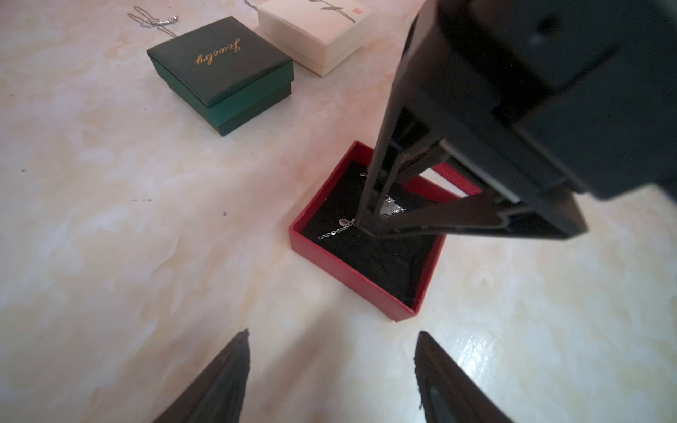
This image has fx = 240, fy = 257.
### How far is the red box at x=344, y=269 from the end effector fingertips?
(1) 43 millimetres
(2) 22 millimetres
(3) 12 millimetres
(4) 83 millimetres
1

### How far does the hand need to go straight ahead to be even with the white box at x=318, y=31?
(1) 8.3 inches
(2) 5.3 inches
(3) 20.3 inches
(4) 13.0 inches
1

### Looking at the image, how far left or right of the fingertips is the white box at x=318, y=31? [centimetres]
left: 1.5 centimetres

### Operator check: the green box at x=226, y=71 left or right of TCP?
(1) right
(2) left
2

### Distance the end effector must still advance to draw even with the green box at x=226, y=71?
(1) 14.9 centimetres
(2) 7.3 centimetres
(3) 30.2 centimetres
1

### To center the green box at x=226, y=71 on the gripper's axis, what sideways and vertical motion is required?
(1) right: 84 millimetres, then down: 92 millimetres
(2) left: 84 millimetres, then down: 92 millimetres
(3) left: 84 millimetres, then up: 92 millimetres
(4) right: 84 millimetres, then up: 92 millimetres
3

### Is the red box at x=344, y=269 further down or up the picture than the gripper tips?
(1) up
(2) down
1

